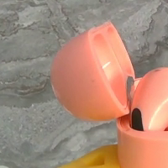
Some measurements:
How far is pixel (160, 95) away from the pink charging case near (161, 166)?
0.6 inches
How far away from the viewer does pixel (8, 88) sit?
15.5 inches
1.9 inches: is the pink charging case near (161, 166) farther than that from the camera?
Yes
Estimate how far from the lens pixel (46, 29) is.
18.3 inches
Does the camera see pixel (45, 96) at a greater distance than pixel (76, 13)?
No
